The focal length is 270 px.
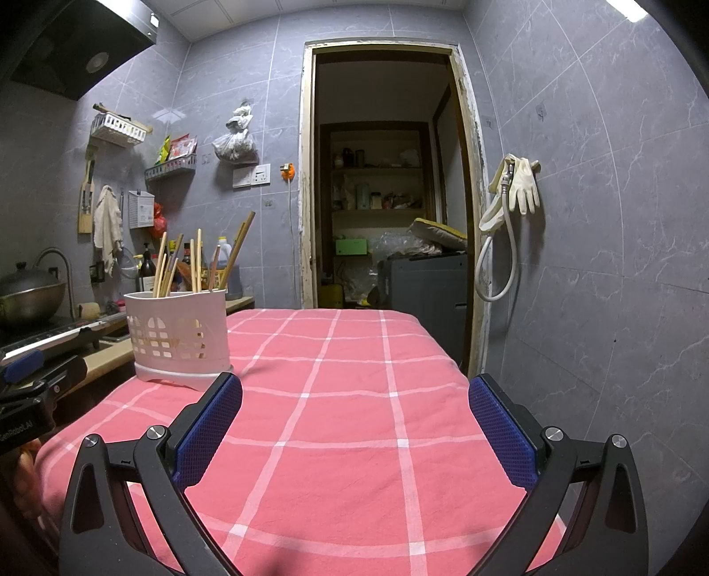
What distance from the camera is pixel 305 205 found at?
1.024 meters

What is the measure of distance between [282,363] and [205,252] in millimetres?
884

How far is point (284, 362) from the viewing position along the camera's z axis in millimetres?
405

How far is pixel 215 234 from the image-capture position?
1.037 meters

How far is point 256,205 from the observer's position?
1014 mm

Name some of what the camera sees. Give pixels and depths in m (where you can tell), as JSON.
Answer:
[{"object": "holder", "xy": [177, 336], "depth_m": 0.295}, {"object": "cloth", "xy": [354, 398], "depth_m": 0.294}, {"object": "hose", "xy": [506, 204]}]

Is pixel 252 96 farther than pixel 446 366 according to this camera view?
Yes

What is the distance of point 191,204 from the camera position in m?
1.022

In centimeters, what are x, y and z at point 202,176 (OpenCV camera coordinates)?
(-66.8, -53.3, 100.1)

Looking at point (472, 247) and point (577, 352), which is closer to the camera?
point (577, 352)

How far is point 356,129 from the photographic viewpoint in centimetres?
209.1

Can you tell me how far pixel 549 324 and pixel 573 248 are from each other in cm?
26.5

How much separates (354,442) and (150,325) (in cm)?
29.7

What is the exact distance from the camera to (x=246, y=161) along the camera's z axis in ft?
3.139

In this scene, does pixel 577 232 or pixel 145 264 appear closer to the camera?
pixel 577 232

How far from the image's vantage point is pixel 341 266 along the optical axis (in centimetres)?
229.4

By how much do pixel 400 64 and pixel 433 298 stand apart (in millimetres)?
1473

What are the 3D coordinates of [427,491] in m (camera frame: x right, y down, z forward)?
(0.053, 0.137, 0.150)
